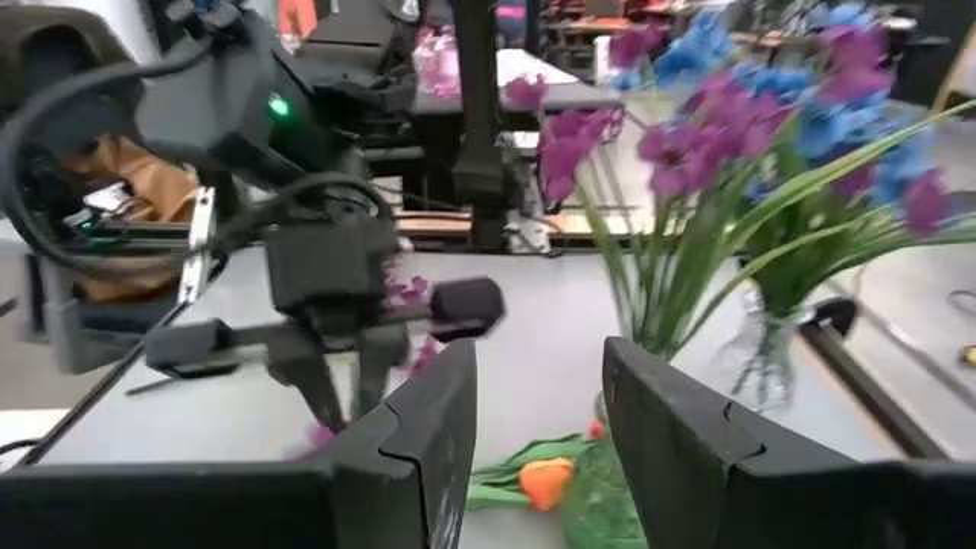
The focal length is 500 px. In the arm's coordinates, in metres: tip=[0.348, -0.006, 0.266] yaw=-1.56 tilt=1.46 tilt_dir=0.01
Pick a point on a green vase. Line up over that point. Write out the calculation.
Green vase: pixel (598, 513)
Where the gripper would land: below the picture
Offset right in the picture ≈ 0.056 m
Offset up in the picture ≈ 0.113 m
Picture right, in the arm's axes = (cos(yaw), sin(yaw)) = (cos(-1.56), sin(-1.56)) = (0.011, -1.000)
Picture up, in the arm's axes = (-sin(yaw), cos(yaw)) = (1.000, 0.011)
Move = offset right × picture right + offset up × picture up = 0.056 × (0.011, -1.000) + 0.113 × (1.000, 0.011) = (0.114, -0.055) m
New position = tip + move = (0.348, -0.006) + (0.114, -0.055) = (0.462, -0.061) m
Distance to move = √(0.114² + (-0.055)²) = 0.127 m
Already lined up (within 0.02 m)? 0.127 ≥ 0.02, so no
